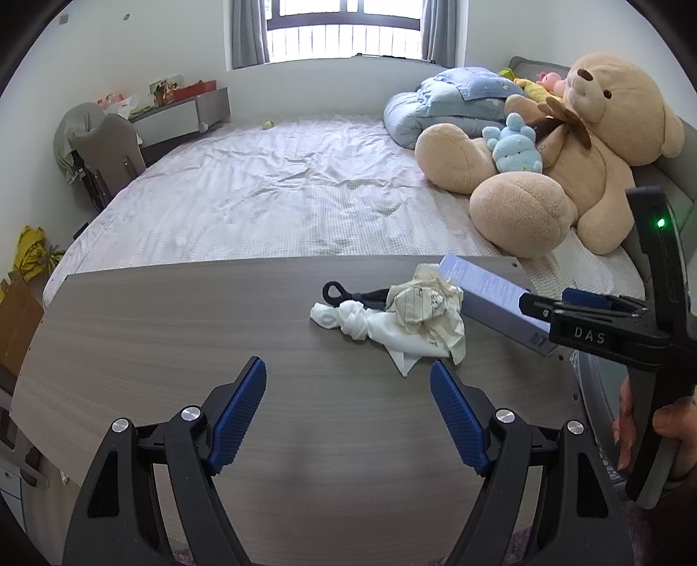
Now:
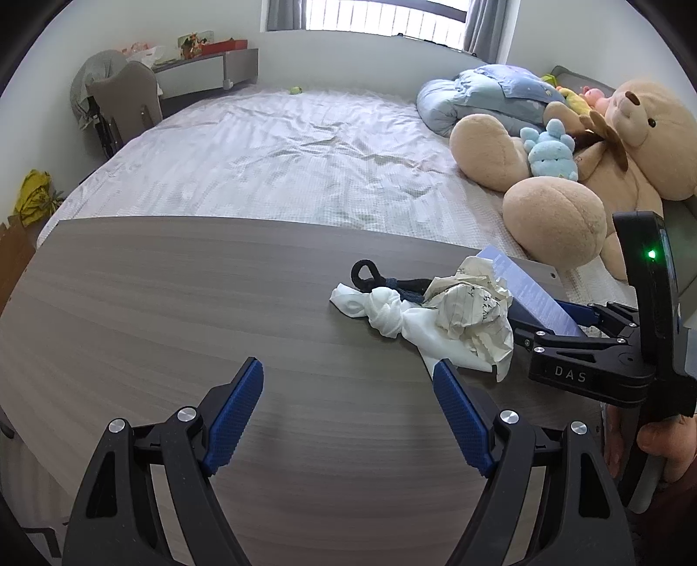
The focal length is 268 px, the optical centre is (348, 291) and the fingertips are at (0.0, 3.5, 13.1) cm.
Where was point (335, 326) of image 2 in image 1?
[315, 337]
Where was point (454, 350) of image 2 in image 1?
[414, 343]
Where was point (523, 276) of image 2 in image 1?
[482, 272]
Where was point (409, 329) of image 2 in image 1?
[373, 331]
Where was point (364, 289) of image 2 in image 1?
[335, 304]
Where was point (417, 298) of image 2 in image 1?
[381, 305]
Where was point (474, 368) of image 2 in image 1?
[434, 355]
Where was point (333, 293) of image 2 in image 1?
[312, 311]
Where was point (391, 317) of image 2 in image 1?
[357, 323]
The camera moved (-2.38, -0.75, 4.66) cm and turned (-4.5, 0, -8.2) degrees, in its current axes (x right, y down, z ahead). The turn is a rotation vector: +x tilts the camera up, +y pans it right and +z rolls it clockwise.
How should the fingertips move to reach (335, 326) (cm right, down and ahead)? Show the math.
In image 1: (315, 337)
Lens distortion: small
With the camera's turn undone = (315, 337) rotated by (4.5, 0, 8.2) degrees = (311, 311)
Disparity in x = 311 - 335 = -24 px
Pixels from centre = 311 - 348 = -37 px
Depth = (focal length · move right - pixels from centre · move ahead) / disparity = (268 · (-2.38) - (-37) · 4.66) / (-24) = (-637.84 - (-172.42)) / (-24) = -465.42 / (-24) = 19.4 cm
Right of the camera = (x - centre x) · depth / focal length = (335 - 348) · 19.4 / 268 = -0.9 cm
Down from the camera = (y - centre y) · depth / focal length = (326 - 291) · 19.4 / 268 = 2.5 cm
Offset = (right, down, depth) - fingertips = (-0.9, 2.5, 19.4) - (0.0, 3.5, 13.1) = (-0.9, -1.0, 6.3) cm
Is that point where the fingertips would close? no
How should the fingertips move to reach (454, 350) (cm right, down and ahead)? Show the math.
In image 1: (414, 343)
Lens distortion: too large to triangulate
Estimated depth ≈ 17.0 cm
Right of the camera ≈ 7.2 cm
Down from the camera ≈ 4.0 cm
Offset = (right, down, depth) - fingertips = (7.2, 4.0, 17.0) - (0.0, 3.5, 13.1) = (7.2, 0.5, 3.9) cm
Is that point where the fingertips would close? no
